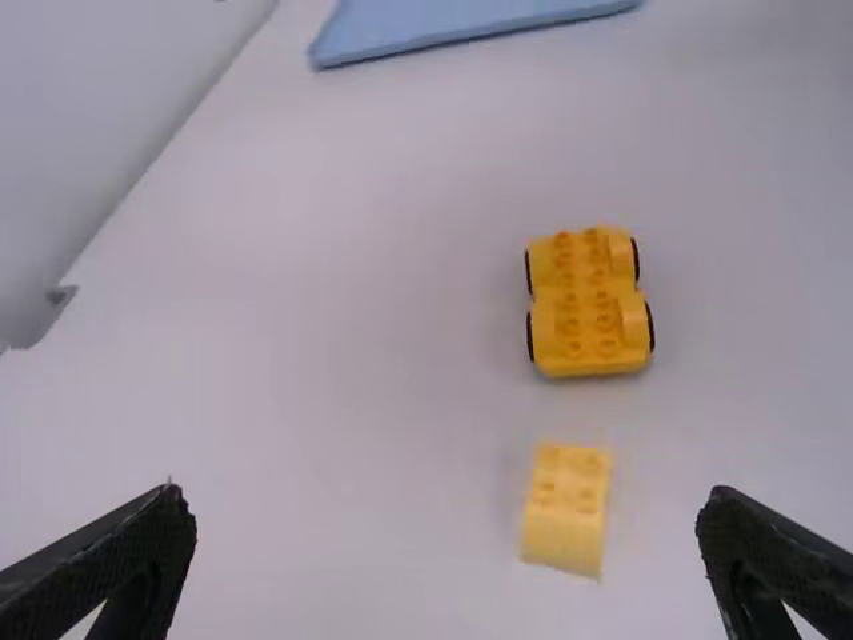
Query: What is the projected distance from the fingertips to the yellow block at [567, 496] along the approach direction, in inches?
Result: 3.5 in.
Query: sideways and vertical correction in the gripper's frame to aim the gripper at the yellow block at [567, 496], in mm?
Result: Right: 52 mm and down: 84 mm.
